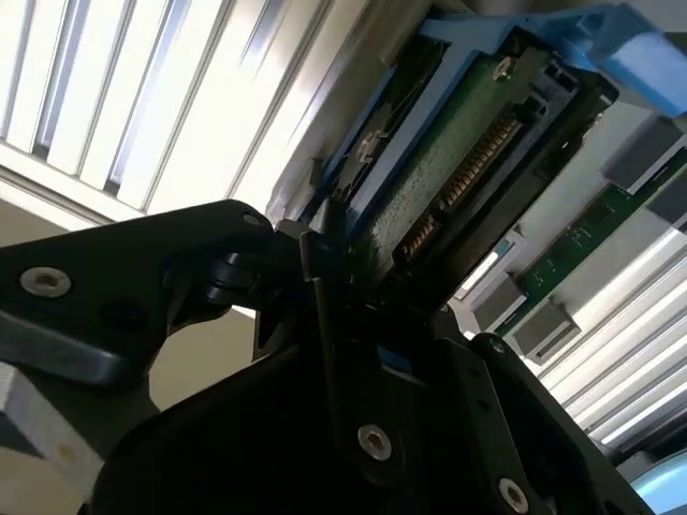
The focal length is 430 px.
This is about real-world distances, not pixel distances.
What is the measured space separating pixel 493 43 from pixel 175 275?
0.094 metres

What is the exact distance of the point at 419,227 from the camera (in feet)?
0.369

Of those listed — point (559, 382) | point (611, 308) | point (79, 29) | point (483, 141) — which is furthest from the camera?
point (559, 382)

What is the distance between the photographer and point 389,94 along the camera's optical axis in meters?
0.176

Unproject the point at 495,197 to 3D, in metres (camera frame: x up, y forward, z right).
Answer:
(0.014, 0.101, 0.037)

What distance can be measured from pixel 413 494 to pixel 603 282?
25.1cm

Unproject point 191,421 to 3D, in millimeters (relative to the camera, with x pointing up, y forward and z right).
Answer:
(-25, 65, -23)

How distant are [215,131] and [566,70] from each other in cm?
18.4

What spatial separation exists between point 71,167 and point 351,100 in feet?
0.545

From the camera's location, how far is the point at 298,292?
0.106 meters

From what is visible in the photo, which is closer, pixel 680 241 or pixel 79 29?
pixel 79 29

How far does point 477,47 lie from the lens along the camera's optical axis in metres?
0.113

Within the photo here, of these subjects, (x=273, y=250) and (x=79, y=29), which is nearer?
(x=273, y=250)

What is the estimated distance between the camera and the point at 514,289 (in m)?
0.254

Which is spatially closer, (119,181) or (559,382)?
(119,181)

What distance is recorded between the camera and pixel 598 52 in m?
0.071

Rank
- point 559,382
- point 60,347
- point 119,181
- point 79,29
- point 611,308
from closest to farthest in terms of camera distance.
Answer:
point 60,347, point 79,29, point 119,181, point 611,308, point 559,382

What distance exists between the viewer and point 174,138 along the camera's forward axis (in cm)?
23.3

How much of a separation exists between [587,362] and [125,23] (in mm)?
357

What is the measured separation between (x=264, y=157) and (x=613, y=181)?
187 millimetres

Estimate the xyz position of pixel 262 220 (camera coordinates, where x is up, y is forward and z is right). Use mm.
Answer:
(9, 113, -21)

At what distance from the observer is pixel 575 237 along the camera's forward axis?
240 mm

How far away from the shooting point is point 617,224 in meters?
0.224
